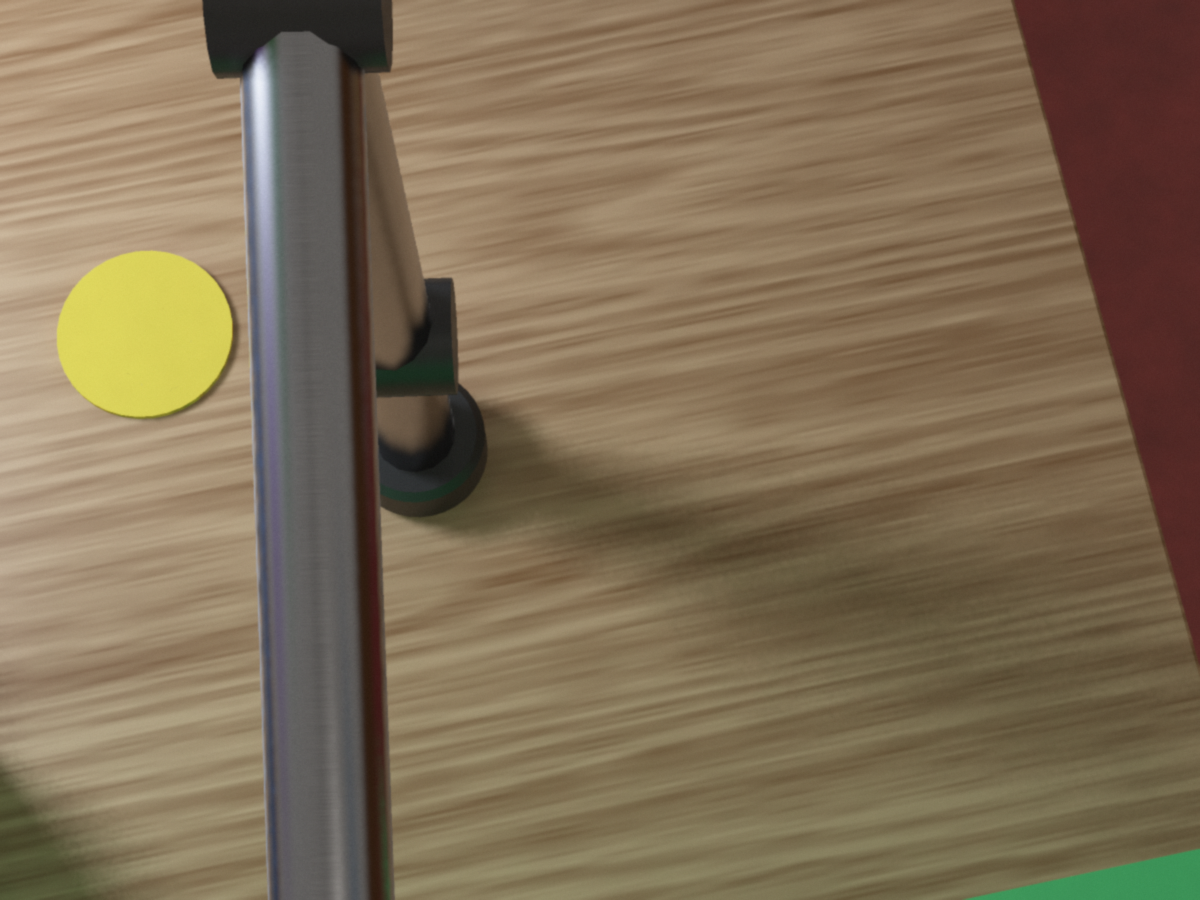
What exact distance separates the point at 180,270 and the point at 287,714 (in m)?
0.62

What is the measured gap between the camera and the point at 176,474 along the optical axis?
147.8cm

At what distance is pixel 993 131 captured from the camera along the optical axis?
60.13 inches

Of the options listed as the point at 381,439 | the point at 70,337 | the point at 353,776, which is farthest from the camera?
the point at 70,337

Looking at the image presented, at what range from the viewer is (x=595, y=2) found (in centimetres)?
155.2

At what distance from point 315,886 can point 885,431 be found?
24.62 inches

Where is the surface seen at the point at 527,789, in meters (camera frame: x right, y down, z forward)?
(-0.036, 0.166, 1.428)

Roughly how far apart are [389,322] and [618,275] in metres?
0.30

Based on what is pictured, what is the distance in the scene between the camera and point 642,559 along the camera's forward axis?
1462mm

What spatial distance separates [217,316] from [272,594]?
587 millimetres

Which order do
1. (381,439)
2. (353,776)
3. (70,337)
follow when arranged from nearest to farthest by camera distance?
(353,776), (381,439), (70,337)

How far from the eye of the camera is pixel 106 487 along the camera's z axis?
1477 millimetres

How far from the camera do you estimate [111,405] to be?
148.5cm

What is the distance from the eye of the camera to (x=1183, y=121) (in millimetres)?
2487

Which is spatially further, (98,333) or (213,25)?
(98,333)

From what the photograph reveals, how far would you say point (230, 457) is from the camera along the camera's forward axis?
148.0 cm

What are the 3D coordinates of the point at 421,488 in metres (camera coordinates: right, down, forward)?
(-0.088, 0.019, 1.438)

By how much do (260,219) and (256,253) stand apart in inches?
0.44

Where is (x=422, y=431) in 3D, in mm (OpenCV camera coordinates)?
(-84, -9, 1383)

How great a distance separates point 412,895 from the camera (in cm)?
141.4

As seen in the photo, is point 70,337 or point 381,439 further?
point 70,337

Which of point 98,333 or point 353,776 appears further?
point 98,333

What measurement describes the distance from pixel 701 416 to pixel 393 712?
0.22 metres
